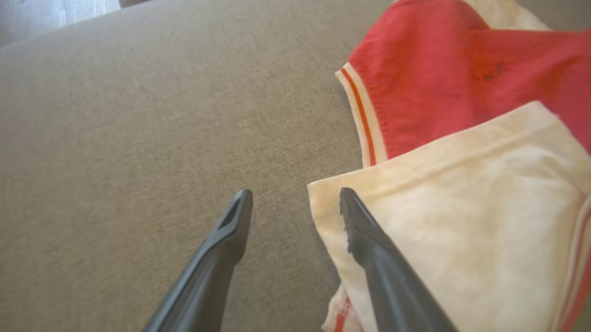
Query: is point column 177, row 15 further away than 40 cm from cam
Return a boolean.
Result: false
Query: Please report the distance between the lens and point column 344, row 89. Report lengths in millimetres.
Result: approx. 151 mm
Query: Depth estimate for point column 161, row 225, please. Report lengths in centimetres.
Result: approx. 12 cm
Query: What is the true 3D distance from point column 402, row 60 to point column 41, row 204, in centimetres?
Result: approx. 24 cm
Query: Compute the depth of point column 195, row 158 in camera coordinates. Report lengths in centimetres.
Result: approx. 13 cm
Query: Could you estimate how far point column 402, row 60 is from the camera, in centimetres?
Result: approx. 16 cm
